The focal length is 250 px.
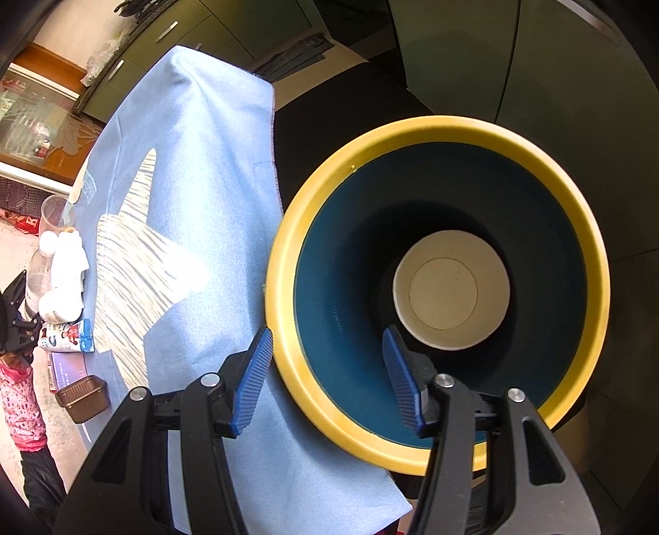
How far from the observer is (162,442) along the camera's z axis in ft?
0.190

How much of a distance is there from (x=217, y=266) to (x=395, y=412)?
158 millimetres

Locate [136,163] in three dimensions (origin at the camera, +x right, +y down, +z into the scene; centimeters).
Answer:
(-19.2, -10.8, 18.6)

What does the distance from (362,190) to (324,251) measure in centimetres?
5.3

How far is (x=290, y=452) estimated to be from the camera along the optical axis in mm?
140

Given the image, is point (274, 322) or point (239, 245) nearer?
point (274, 322)

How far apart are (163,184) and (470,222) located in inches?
9.58

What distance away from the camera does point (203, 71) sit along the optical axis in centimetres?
19.3

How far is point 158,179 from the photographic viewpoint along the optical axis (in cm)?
16.1

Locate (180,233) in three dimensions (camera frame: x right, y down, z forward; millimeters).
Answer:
(-96, -24, 146)

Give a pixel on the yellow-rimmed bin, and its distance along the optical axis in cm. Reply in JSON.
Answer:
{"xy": [288, 263], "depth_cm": 16.6}

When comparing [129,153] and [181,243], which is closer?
[181,243]

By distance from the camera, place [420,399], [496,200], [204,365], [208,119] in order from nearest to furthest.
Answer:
[420,399], [204,365], [496,200], [208,119]

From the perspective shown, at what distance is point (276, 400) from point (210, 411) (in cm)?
10.3

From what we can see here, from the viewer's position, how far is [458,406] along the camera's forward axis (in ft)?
0.200

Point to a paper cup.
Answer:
(450,294)

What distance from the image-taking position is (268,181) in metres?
0.255

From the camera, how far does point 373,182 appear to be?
17.3 cm

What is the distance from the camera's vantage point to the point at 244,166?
0.751ft
